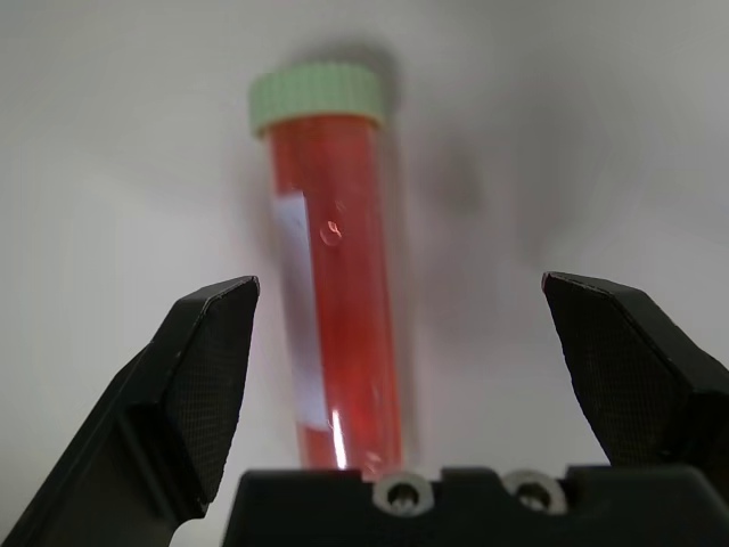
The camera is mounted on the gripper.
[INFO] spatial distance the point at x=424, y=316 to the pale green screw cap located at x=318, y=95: 6.3 centimetres
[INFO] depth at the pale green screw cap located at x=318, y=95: 10.3 centimetres
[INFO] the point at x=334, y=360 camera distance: 11.1 centimetres
